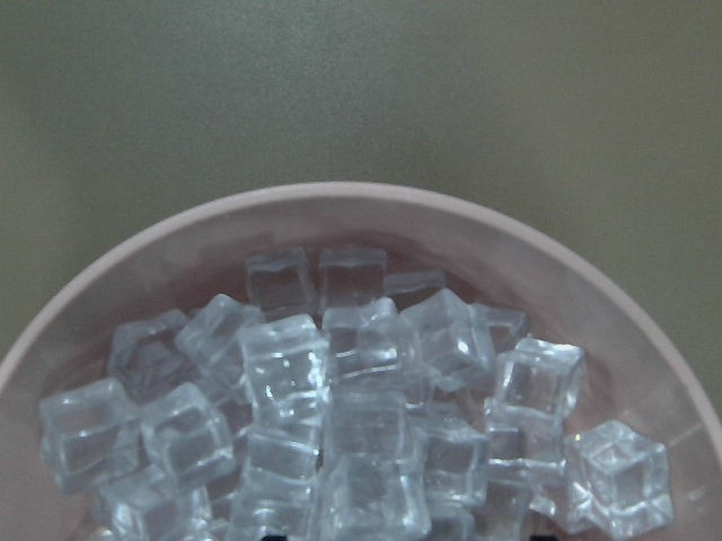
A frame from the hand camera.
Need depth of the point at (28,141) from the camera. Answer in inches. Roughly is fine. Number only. 9
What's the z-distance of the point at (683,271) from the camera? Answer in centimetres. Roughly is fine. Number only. 22
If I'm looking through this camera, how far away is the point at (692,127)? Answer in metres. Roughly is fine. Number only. 0.21
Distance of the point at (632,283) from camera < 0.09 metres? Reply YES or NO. NO
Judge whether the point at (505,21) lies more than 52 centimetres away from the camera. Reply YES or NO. NO
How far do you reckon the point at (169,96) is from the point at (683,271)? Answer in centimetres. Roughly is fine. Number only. 23
